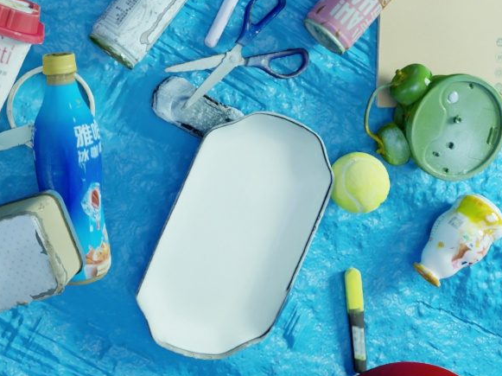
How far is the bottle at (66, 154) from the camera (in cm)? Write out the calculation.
Endpoints: (57, 53), (79, 283)
Physical size: about 22.0 cm
Apparent size = sqrt((79 - 57)^2 + (283 - 53)^2) = 231 px
Focal length: about 790 px
Depth = focal length * physical size / apparent size = 790 * 22.0 / 231 = 75.2 cm
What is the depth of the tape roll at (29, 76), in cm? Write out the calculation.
Endpoints: (7, 118), (86, 81)
Physical size: about 8.7 cm
Apparent size = sqrt((86 - 7)^2 + (118 - 81)^2) = 87 px
Depth = focal length * physical size / apparent size = 790 * 8.7 / 87 = 79.0 cm
